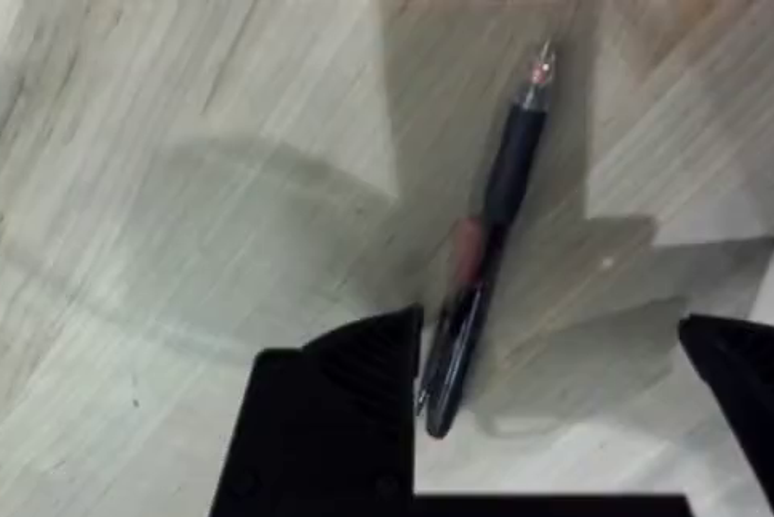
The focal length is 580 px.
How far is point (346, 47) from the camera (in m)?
0.155
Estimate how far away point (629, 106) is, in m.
0.172
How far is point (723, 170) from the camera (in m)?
0.186
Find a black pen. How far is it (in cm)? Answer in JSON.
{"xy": [464, 306], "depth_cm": 19.4}
